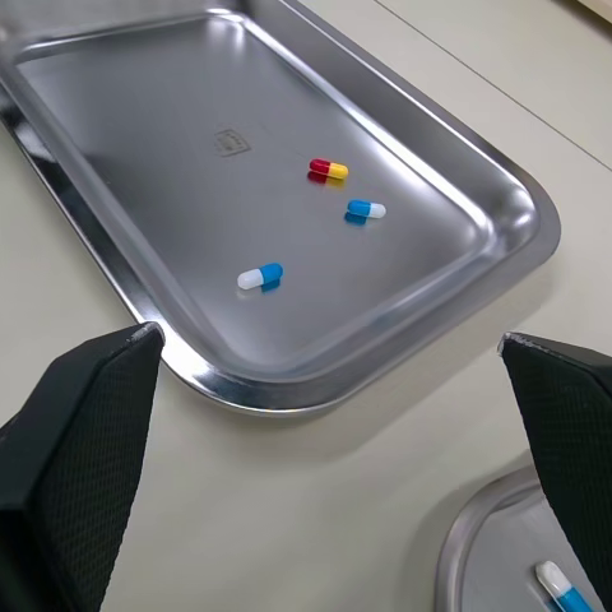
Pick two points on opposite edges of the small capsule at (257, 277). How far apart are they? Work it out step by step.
True size ≈ 2.0 cm
Endpoints: (237, 284), (282, 269)
Apparent size = √((282 − 237)² + (284 − 269)²) = 47 px
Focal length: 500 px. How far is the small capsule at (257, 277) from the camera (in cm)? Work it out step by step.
Distance = focal length × true size / apparent size = 500 × 2.0 / 47 = 21.3 cm
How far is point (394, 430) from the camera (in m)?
0.185
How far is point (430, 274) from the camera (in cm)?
23.7
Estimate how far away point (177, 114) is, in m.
0.277
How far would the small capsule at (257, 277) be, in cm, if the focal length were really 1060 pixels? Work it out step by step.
Distance = focal length × true size / apparent size = 1060 × 2.0 / 47 = 45.1 cm
